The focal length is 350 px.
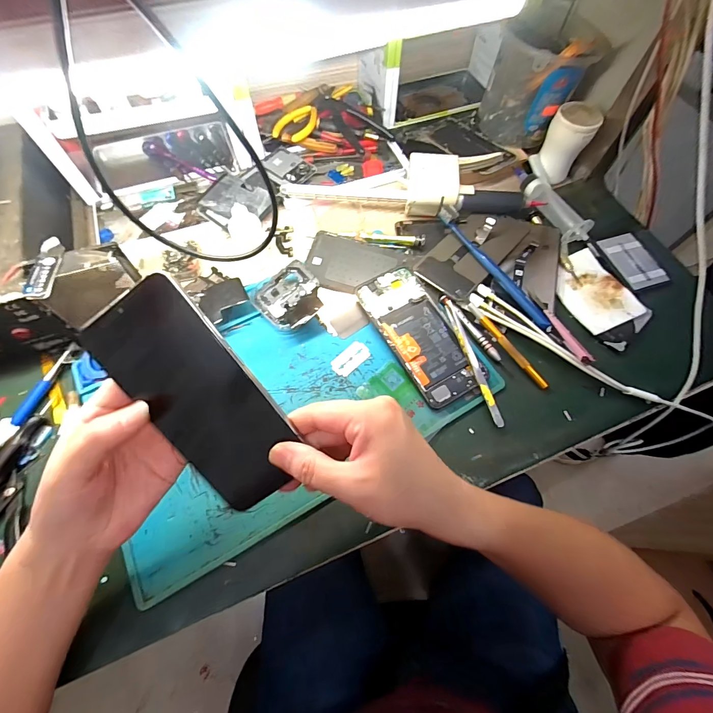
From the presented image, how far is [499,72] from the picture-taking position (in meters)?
0.463

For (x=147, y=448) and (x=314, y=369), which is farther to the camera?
(x=314, y=369)

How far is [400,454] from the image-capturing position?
216 millimetres

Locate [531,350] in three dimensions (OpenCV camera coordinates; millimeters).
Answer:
(189, -7, 379)

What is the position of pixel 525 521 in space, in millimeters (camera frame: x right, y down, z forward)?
(115, 113, 240)

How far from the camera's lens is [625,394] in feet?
1.184

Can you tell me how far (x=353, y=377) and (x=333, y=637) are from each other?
365 millimetres

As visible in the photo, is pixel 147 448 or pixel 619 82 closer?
pixel 147 448

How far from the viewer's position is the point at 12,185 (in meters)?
0.364

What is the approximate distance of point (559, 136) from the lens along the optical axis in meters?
0.448

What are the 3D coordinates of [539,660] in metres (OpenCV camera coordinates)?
(0.230, 0.382, 0.442)

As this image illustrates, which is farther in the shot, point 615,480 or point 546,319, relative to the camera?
point 615,480

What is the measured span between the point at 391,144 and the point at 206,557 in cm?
55.6

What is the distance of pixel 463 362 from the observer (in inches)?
14.30

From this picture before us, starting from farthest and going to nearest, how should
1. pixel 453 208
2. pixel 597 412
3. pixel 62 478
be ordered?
pixel 453 208
pixel 597 412
pixel 62 478

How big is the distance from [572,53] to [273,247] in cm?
41.3

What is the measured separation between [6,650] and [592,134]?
72.3 cm

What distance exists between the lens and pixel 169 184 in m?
0.475

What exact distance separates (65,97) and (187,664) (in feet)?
3.772

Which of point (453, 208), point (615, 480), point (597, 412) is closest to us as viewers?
point (597, 412)

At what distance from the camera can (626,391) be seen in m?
0.359

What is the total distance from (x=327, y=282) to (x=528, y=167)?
339 mm

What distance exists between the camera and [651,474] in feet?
3.597
